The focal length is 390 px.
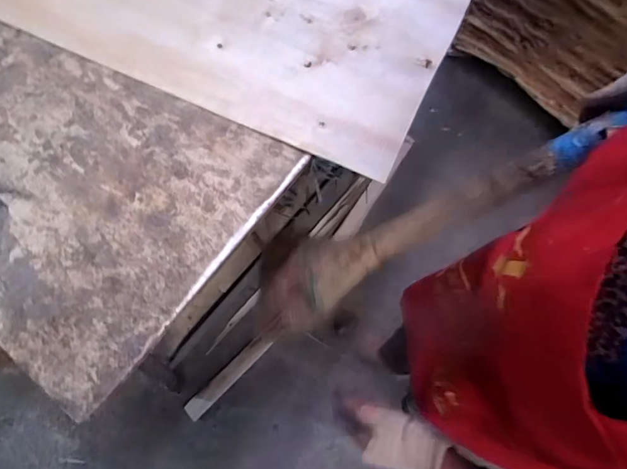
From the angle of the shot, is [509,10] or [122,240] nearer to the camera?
[122,240]

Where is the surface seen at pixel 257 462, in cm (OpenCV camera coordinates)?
(-17.1, 67.1, 114.4)

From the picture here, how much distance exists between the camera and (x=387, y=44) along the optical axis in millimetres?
668

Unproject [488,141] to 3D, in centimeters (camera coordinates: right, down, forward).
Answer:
(57.2, -31.3, 140.9)

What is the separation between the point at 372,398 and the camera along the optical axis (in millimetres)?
1169

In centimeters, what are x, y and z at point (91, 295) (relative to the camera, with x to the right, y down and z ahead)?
(-29.2, 8.0, 47.9)

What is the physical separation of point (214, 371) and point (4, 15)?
40.76 inches

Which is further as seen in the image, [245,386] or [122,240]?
[245,386]

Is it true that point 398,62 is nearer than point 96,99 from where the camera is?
No

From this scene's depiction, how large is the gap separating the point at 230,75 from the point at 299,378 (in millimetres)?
925

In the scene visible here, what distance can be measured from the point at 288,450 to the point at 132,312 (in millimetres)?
889

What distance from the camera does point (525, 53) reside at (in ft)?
4.508

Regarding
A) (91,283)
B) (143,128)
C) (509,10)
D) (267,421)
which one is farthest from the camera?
(509,10)

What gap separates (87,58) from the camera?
2.012 feet

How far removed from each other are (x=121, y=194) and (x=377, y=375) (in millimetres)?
924

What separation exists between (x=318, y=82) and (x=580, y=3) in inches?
35.07

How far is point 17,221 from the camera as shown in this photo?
0.499 meters

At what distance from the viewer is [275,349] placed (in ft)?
3.997

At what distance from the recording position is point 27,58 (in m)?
0.598

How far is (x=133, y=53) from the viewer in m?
0.619

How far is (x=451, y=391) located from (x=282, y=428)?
0.717 metres

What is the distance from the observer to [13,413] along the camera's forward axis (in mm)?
1117

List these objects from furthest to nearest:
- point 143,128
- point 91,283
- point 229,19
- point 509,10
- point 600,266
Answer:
point 509,10 → point 229,19 → point 143,128 → point 91,283 → point 600,266
